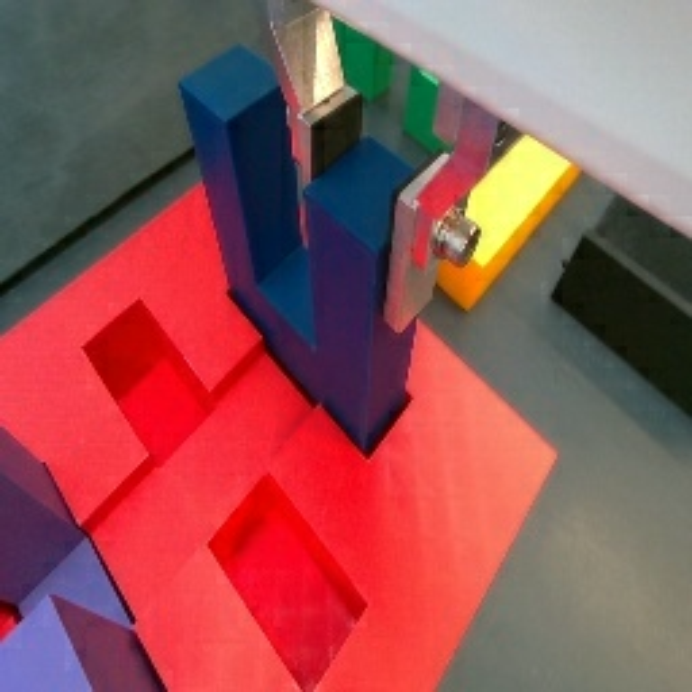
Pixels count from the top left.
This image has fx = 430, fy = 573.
[request] Estimate the distance between the camera and the spot at pixel [282, 379].
[reply] 21.9 cm.
[request] Work out which of the spot at pixel [290, 63] and the spot at pixel [195, 601] is closer to the camera.
[reply] The spot at pixel [290, 63].
[request] The spot at pixel [206, 71] or the spot at pixel [585, 520]: which one is farther away from the camera?
[reply] The spot at pixel [585, 520].
[request] How far off is the spot at pixel [290, 412] from the spot at pixel [195, 601]?
[reply] 7.6 cm.
